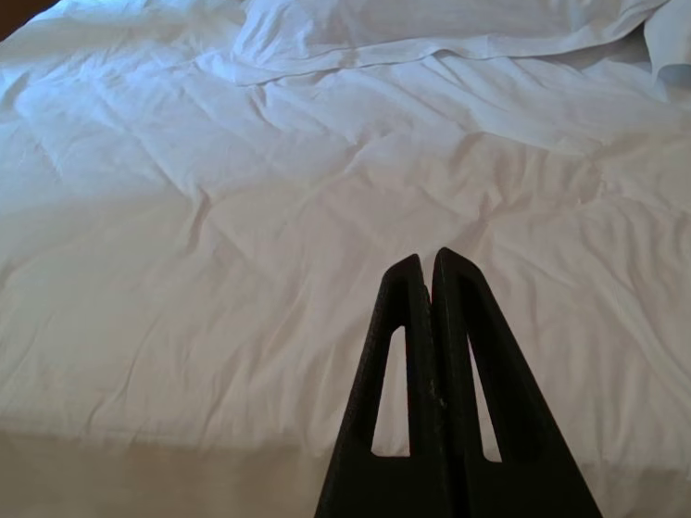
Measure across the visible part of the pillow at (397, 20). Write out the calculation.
Actual size ≈ 62.3 cm
Endpoints: (246, 20), (643, 20)
Size in the image = 643 - 246 = 397 px
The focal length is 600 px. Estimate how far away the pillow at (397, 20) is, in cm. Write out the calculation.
Depth = focal length * actual size / size in the image = 600 * 62.3 / 397 = 94.2 cm
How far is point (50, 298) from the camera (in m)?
0.578
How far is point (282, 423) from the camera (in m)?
0.492
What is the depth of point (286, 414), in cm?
49.4
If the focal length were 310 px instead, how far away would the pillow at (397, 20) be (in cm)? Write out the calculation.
Depth = focal length * actual size / size in the image = 310 * 62.3 / 397 = 48.6 cm
